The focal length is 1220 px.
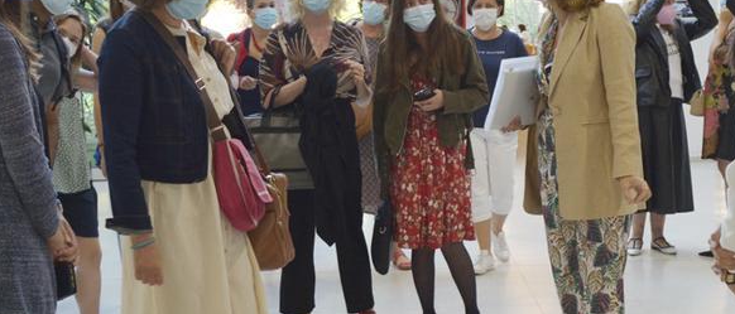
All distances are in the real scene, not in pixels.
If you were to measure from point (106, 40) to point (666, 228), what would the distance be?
5294 mm

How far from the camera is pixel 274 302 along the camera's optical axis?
6.24 meters

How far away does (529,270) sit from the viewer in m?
6.68

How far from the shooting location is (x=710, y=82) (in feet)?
22.3

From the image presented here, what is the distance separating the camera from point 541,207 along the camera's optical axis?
159 inches

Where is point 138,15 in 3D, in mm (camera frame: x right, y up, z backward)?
(-586, 364, -3267)

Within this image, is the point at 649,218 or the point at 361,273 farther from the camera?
the point at 649,218

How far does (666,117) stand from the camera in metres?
4.89

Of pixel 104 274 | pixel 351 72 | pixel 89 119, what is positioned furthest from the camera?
pixel 89 119

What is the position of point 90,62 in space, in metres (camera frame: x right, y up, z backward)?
(-1.07, 0.37, -4.96)

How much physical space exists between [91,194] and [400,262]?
226 cm

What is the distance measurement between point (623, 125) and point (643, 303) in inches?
91.8

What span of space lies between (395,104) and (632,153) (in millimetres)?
1518

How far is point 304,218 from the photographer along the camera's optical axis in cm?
522

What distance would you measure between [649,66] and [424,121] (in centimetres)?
150

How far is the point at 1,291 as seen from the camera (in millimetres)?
2665

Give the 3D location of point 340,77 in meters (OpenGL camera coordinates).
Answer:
(-0.11, 0.32, -5.01)

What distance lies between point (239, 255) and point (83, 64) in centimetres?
189

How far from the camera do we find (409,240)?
16.6 ft

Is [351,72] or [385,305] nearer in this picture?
[351,72]

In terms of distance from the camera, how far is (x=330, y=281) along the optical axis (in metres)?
6.69

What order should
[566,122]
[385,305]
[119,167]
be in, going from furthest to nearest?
[385,305], [566,122], [119,167]

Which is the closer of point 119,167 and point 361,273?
point 119,167
